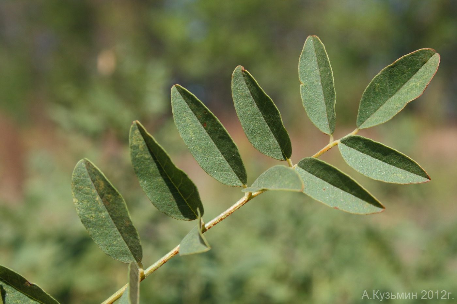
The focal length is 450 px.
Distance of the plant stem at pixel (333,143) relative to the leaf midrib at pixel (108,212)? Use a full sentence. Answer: The straight-line distance between the leaf midrib at pixel (108,212) and the plant stem at pixel (333,143) is 2.6 inches.
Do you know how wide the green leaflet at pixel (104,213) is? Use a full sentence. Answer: The real width of the green leaflet at pixel (104,213) is roughly 0.5 inches.
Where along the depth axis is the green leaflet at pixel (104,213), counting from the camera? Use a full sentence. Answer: The green leaflet at pixel (104,213) has a depth from the camera of 4.6 inches.
